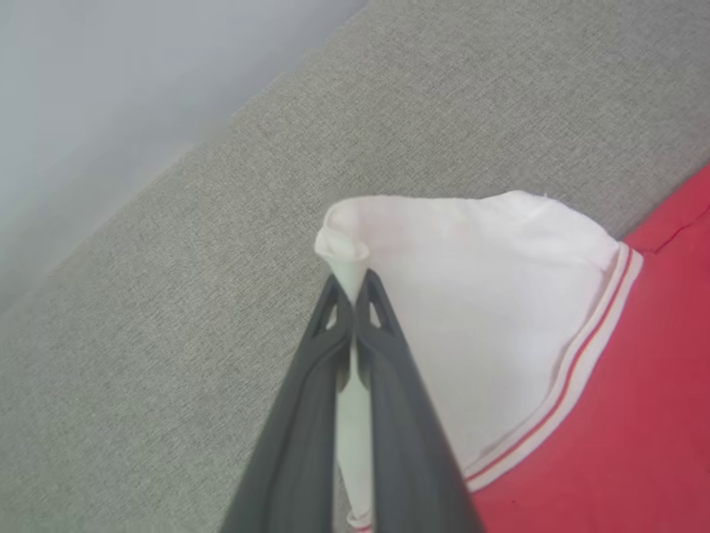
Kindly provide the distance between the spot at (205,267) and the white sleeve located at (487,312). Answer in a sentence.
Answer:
Between the spot at (205,267) and the white sleeve located at (487,312), the distance is 16.0 centimeters.
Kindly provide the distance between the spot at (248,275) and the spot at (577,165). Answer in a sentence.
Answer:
Between the spot at (248,275) and the spot at (577,165), the distance is 19.0 centimeters.
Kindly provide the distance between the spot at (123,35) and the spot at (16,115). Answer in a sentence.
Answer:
Between the spot at (123,35) and the spot at (16,115), the distance is 10.7 centimeters.
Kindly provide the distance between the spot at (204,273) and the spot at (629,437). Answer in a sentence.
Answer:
Between the spot at (204,273) and the spot at (629,437), the distance is 23.2 centimeters.
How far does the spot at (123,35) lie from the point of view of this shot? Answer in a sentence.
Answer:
In this image, the depth of the spot at (123,35) is roughly 28.8 centimeters.
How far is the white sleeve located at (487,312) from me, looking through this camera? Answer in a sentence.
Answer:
The estimated depth of the white sleeve located at (487,312) from the camera is 16.9 centimeters.
